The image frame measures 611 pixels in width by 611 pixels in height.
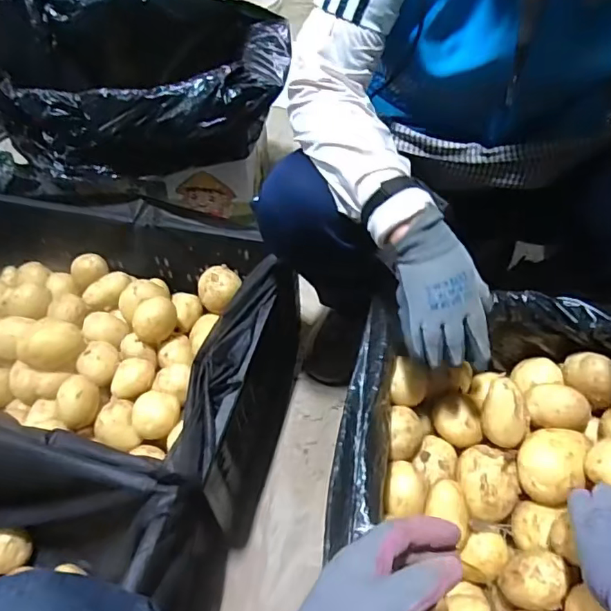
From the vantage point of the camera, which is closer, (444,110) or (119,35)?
(444,110)

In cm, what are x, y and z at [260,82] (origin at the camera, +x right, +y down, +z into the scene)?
(-7.5, -37.5, 86.1)

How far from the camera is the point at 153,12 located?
39.14 inches

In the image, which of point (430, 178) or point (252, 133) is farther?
point (252, 133)

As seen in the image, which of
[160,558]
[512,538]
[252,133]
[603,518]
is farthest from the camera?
[252,133]

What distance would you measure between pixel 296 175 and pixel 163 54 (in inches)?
25.32

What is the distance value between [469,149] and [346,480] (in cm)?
44.2

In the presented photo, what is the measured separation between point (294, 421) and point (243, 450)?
4.97 inches

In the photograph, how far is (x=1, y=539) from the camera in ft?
2.260

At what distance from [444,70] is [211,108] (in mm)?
403

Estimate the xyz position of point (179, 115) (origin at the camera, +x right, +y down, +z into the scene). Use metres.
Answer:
(-0.209, -0.315, 0.849)

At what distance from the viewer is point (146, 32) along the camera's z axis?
101.0 cm

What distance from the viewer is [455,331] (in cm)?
53.1

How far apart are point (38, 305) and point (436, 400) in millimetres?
638

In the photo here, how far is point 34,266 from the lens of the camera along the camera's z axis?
920 millimetres

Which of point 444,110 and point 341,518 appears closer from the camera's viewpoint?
point 341,518

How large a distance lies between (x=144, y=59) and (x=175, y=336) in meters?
0.605

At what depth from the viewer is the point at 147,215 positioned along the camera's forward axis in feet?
2.720

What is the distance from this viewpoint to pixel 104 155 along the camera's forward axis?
0.911 metres

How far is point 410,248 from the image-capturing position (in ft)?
1.727

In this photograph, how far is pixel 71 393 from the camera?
70.2 cm

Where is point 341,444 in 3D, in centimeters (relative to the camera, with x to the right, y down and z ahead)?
(3.7, 14.6, 54.8)

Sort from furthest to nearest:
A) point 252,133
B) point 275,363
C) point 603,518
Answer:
point 252,133, point 275,363, point 603,518
